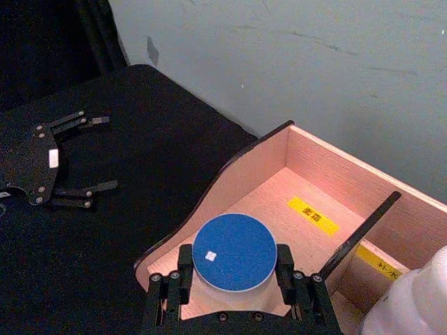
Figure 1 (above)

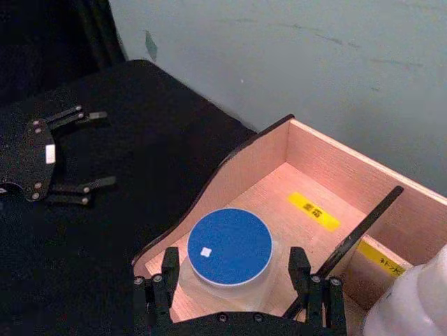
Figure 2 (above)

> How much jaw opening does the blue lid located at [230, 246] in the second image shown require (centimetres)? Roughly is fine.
5
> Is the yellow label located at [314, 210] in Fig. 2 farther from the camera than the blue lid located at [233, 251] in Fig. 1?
yes
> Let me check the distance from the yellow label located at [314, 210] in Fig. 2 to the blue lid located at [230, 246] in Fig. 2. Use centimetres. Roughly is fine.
11
